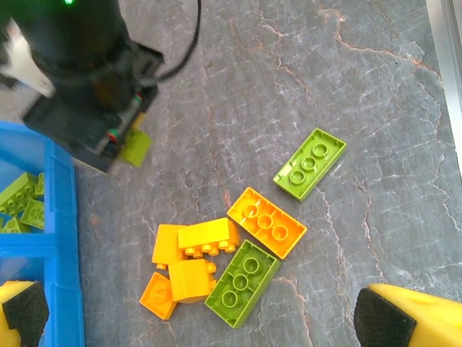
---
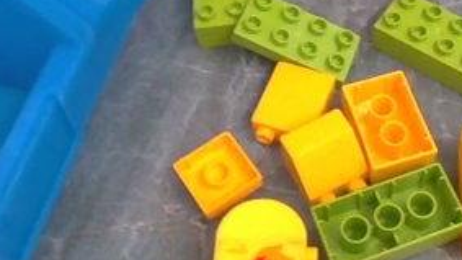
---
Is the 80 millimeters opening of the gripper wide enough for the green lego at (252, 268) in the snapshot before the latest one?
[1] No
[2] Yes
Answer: 2
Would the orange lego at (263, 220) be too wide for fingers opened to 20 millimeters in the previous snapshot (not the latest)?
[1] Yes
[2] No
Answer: 1
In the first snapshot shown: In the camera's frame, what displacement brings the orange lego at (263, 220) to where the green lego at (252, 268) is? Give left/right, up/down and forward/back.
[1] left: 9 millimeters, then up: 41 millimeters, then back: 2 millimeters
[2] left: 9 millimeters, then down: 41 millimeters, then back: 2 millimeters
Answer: 2
